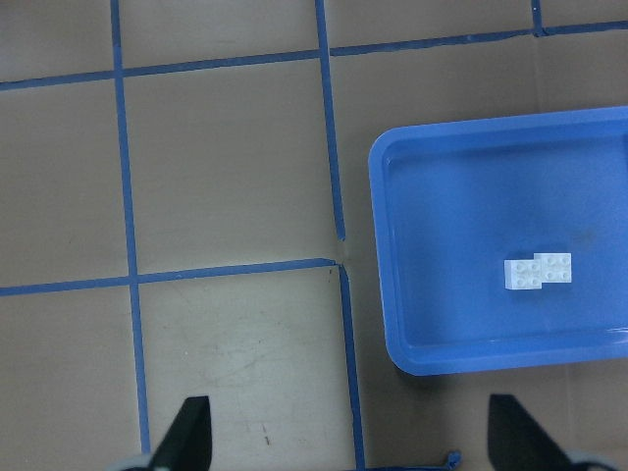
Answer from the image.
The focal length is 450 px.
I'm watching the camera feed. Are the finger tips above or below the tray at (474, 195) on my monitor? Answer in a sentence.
In the image, the finger tips are below the tray at (474, 195).
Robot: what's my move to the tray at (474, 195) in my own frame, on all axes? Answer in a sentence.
The move that takes the tool tip to the tray, in its own frame, is 0.164 m to the right, 0.064 m up and 0.367 m forward.
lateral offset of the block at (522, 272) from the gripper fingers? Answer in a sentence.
With respect to the gripper tips, the lateral displacement of the block at (522, 272) is 0.208 m to the right.
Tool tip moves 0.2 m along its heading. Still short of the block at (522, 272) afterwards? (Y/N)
Y
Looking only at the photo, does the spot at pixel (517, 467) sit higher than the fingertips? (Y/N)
N.
